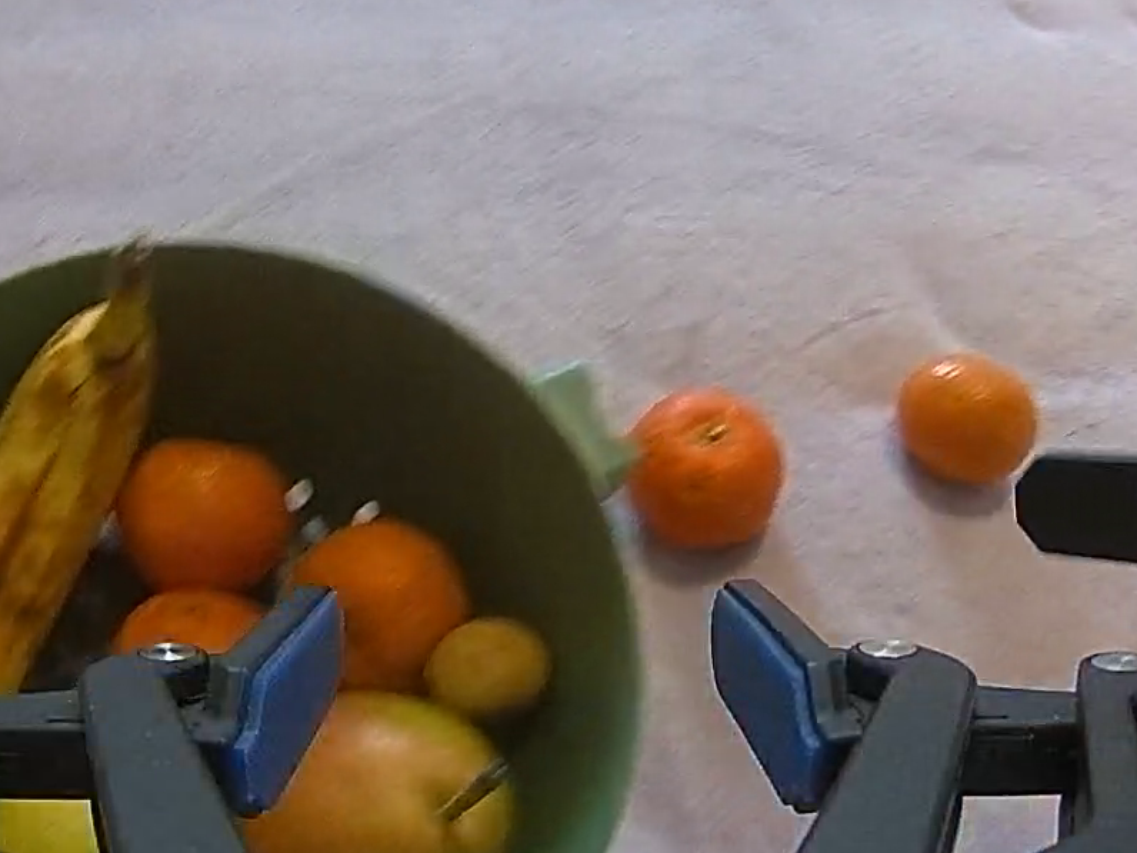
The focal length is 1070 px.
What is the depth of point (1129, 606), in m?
0.31
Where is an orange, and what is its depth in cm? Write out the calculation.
Position in the image: (706, 483)
Opposite edges: (705, 389), (705, 549)
Apparent span = 549 - 389 = 160 px
True span ≈ 4.6 cm
Distance from the camera = focal length * true span / apparent span = 1070 * 4.6 / 160 = 30.8 cm
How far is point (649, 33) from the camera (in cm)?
46.5
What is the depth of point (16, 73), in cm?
40.1
